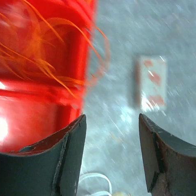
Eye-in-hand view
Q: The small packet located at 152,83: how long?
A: around 11.4 cm
